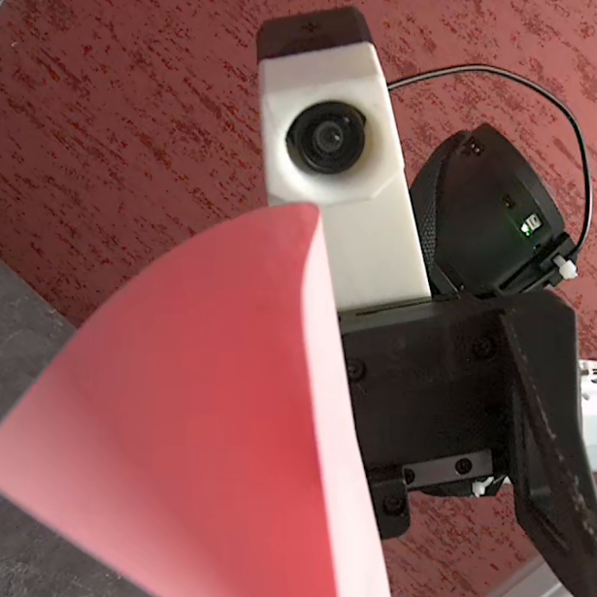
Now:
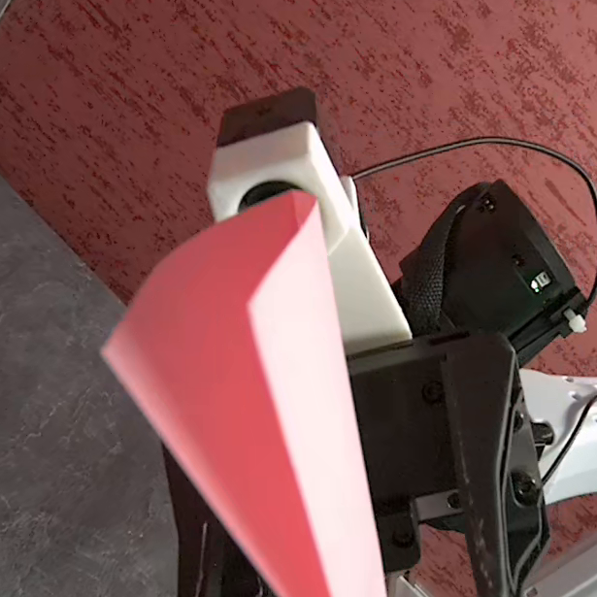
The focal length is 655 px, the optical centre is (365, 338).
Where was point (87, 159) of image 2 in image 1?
[53, 207]
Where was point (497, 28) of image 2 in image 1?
[443, 61]
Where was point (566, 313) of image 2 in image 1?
moved
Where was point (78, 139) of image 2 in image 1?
[43, 188]
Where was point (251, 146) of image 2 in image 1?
moved
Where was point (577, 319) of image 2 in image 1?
moved
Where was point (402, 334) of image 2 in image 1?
moved
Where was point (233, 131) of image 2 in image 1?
moved
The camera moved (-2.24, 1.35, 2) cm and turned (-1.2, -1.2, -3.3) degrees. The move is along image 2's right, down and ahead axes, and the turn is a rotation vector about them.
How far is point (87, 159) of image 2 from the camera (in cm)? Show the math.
In image 1: (53, 207)
Lens distortion: small, but non-square pixels can throw off triangulation
Depth ≈ 78.5 cm
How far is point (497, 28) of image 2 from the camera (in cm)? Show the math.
In image 1: (443, 61)
Lens distortion: small, but non-square pixels can throw off triangulation
Depth ≈ 69.3 cm
